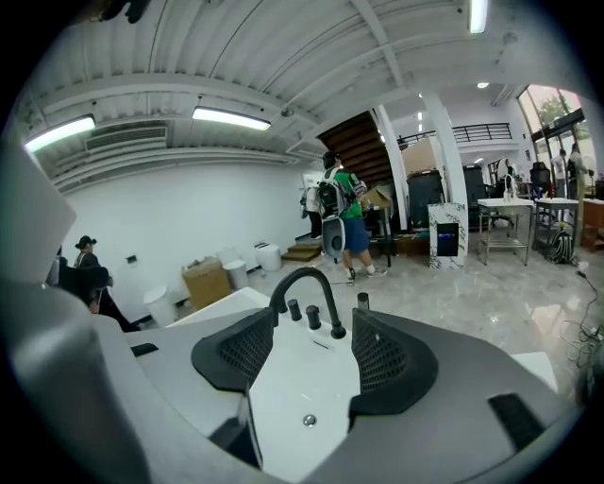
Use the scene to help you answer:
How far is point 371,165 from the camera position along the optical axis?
3.43 m

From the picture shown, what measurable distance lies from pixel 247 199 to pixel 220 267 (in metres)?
1.82

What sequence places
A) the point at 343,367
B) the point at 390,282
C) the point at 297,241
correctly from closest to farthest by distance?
1. the point at 343,367
2. the point at 390,282
3. the point at 297,241

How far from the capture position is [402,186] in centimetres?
222.4

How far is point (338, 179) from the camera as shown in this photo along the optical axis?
144.6 cm

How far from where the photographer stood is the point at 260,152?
2.77 m

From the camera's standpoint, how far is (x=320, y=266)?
2632 millimetres

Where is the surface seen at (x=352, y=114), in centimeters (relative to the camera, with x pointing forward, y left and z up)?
(209.4, -83.4, 234.9)

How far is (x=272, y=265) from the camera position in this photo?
2922mm

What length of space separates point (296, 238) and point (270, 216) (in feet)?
3.53

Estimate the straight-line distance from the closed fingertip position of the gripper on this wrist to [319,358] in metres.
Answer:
0.43

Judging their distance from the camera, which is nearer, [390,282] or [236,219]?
[390,282]

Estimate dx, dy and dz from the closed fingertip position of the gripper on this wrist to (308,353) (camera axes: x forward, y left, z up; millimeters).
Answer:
(301, -8, -328)

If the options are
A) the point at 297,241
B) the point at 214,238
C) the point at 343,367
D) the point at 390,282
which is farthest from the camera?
the point at 297,241

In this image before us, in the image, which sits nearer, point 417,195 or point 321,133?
point 417,195

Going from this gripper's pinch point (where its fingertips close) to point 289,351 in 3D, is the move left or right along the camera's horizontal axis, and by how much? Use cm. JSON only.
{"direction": "left", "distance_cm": 5.8}

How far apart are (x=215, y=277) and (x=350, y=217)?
6.474 ft

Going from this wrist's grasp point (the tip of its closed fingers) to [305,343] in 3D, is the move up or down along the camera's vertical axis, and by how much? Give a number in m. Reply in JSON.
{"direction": "down", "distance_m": 0.320}

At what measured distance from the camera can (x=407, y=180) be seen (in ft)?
6.69

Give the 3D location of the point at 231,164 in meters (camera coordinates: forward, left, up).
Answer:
(2.787, 1.732, 1.732)

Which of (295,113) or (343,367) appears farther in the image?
(295,113)

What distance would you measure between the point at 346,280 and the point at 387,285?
1.828 feet

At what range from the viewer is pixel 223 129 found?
199.7 centimetres

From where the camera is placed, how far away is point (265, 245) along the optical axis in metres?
3.22

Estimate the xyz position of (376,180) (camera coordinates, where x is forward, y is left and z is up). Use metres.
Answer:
(3.796, -2.013, 1.777)

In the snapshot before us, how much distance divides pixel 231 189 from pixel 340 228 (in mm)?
2574

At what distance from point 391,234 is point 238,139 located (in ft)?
11.73
